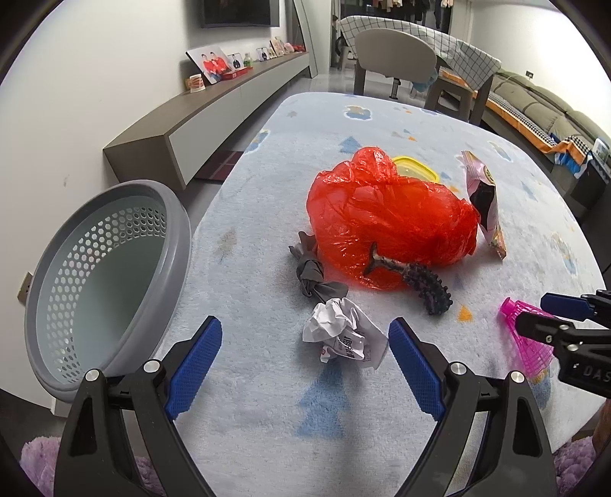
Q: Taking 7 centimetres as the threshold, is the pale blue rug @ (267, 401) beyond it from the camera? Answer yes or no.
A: yes
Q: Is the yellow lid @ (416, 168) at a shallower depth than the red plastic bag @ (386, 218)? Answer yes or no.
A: no
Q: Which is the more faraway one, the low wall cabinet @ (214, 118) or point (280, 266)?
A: the low wall cabinet @ (214, 118)
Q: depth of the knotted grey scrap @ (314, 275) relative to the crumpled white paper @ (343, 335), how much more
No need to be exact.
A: 3 centimetres
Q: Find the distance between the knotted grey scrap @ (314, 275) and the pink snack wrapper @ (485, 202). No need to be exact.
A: 14 centimetres
